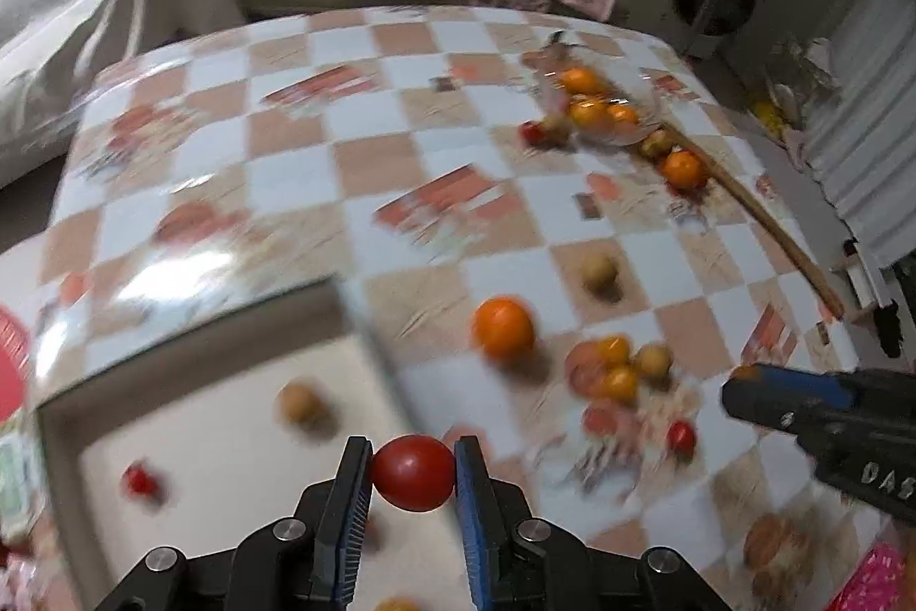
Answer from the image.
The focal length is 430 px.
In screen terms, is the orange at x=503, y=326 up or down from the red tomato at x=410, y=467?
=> up
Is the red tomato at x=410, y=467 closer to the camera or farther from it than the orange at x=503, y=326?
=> closer
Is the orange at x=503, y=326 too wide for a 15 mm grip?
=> yes
